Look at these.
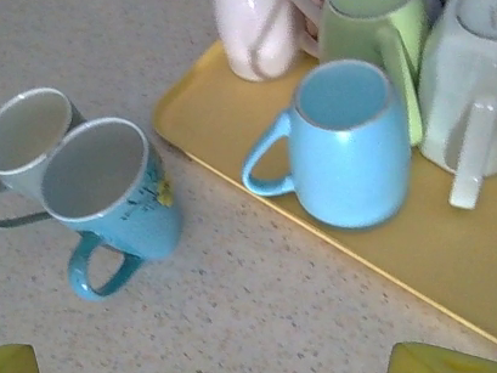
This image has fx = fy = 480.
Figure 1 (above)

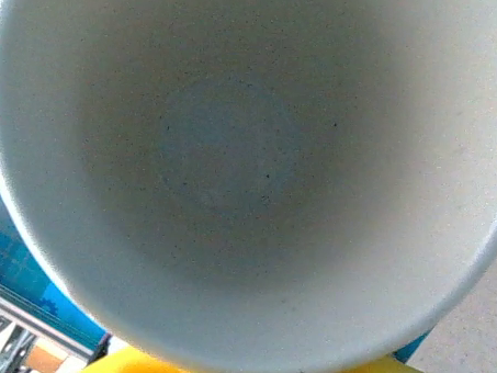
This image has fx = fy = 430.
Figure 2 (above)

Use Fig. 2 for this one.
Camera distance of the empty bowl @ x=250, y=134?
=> 5.5in
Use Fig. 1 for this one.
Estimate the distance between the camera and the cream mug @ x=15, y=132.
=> 14.9in
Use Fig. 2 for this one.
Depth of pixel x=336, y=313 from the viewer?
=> 2.8in
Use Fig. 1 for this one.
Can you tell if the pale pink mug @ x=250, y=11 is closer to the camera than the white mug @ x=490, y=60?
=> no
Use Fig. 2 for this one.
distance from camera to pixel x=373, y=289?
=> 2.8in
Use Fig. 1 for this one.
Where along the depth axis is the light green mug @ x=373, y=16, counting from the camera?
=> 12.3in
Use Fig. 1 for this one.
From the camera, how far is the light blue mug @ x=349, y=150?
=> 11.0in
